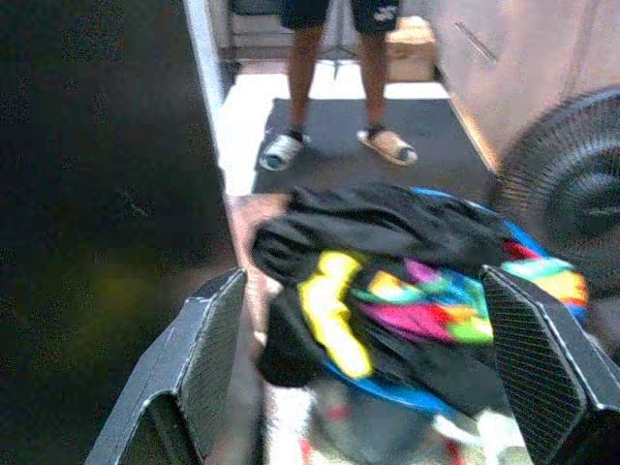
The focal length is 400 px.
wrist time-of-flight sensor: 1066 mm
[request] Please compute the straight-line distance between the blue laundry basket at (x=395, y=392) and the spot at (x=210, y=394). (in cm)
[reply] 28.3
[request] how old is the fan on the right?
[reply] Can't tell from the photo.
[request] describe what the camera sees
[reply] A blurry indoor view past two dark gripper fingers of a blue-rimmed basket heaped with black and brightly colored cloth, with a fan on the right and a person in shorts and slippers standing on a dark mat behind it.
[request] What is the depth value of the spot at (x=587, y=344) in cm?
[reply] 7.5
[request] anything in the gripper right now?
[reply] No, nothing between the jaws.
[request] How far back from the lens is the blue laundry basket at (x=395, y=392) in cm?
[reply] 33.3
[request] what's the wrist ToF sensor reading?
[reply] The wrist time-of-flight sensor reads 1066 mm.
